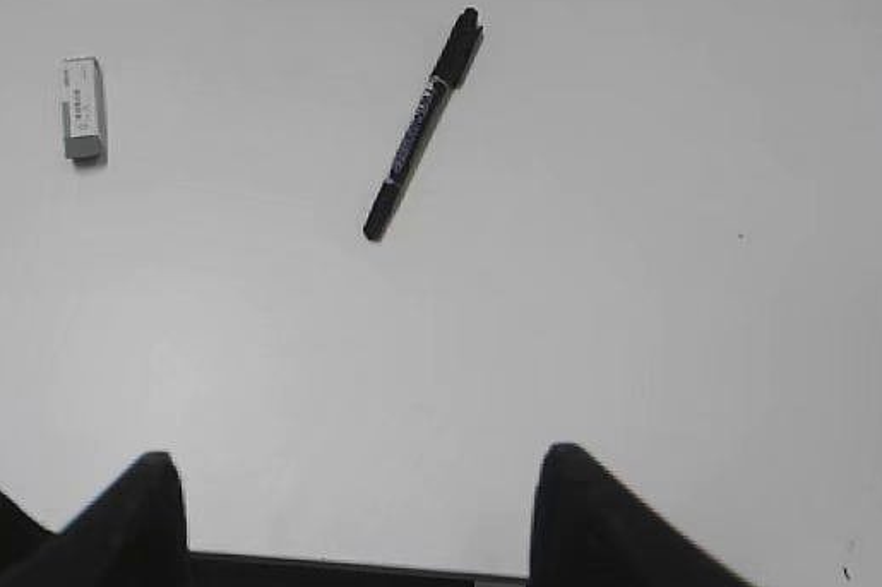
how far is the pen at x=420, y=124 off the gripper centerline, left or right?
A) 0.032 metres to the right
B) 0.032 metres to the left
A) 0.032 metres to the right
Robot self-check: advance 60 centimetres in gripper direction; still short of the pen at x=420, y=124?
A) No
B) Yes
A) No
